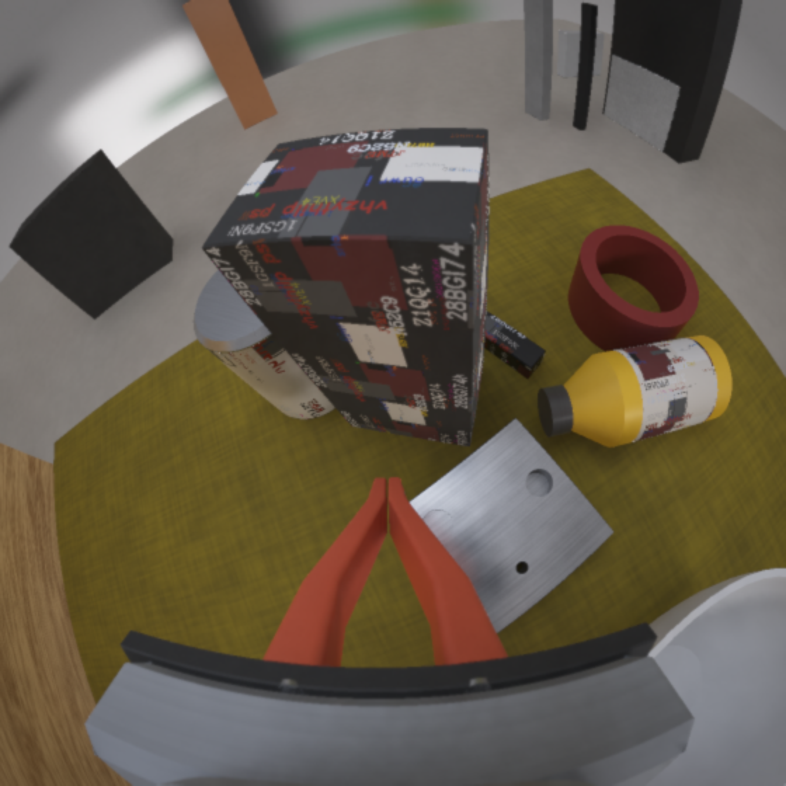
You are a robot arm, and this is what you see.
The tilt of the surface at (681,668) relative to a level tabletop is 0°.
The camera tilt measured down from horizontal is 64°.
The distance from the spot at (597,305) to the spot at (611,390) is 3 inches.
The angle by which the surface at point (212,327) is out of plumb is 90°.
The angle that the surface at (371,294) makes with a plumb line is 0°.
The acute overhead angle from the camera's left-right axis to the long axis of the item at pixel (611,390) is 6°.
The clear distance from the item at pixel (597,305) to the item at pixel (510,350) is 2 inches.
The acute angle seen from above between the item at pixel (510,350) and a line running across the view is 45°.
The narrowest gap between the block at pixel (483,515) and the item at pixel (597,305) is 4 inches.
